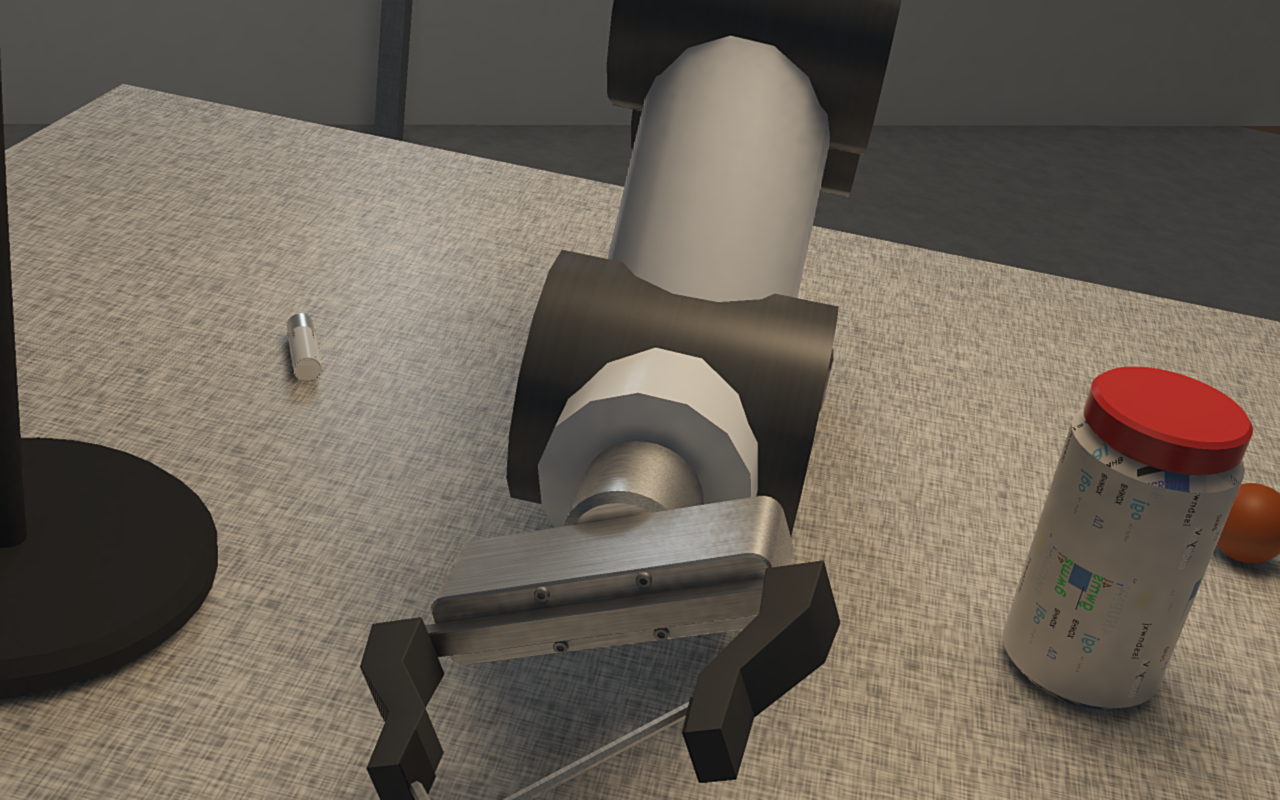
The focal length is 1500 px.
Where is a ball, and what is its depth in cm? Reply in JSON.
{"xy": [1252, 525], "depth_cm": 73.0}
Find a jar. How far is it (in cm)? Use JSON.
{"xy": [1126, 536], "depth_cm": 58.7}
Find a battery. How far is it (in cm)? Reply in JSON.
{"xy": [303, 347], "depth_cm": 77.7}
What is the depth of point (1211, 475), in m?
0.578
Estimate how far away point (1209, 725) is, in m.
0.635
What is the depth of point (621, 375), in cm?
53.9
